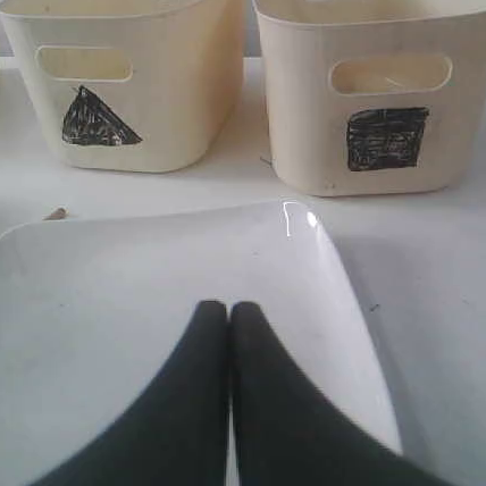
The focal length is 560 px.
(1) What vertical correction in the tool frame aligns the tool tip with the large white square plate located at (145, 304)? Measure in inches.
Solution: down 4.1 in
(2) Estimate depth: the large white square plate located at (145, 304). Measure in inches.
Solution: 12.9 in
